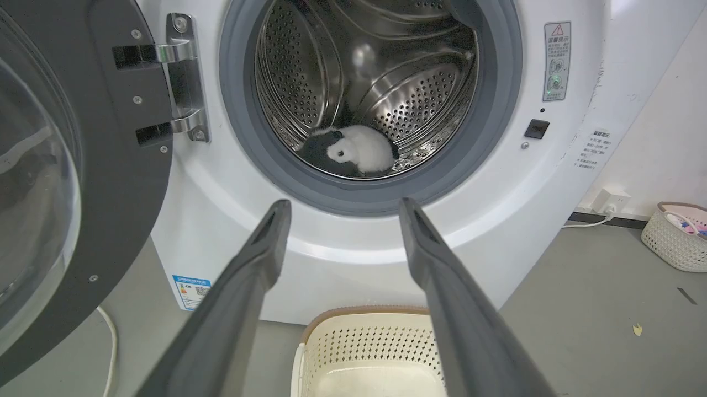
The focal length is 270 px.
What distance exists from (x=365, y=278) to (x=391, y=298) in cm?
7.0

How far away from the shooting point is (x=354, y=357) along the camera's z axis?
0.509 m

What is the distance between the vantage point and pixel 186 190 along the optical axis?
39.4cm

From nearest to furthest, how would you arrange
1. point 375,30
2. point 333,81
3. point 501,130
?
point 501,130, point 375,30, point 333,81

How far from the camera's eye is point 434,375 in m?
0.515

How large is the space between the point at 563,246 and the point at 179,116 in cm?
116.2

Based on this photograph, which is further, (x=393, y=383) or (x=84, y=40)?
(x=393, y=383)

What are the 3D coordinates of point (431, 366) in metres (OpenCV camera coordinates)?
(0.157, 0.323, 0.524)

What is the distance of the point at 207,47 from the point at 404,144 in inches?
21.64

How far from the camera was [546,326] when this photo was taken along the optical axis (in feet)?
2.190

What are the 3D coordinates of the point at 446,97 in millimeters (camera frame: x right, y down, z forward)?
(252, -289, 720)

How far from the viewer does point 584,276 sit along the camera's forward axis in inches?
32.61

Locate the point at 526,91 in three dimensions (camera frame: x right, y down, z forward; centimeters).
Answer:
(20.4, -13.2, 31.0)

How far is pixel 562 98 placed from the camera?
0.311m

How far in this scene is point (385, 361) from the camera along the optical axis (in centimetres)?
52.1

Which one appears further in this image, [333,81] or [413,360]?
[333,81]

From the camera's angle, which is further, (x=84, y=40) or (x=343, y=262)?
(x=343, y=262)

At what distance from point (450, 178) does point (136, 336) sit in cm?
65.6

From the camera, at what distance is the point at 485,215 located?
398 mm

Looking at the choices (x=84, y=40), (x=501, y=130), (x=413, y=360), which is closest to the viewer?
(x=84, y=40)

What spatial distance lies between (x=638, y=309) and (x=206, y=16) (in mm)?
1221

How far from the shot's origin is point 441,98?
2.382ft

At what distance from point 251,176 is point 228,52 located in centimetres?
16.0
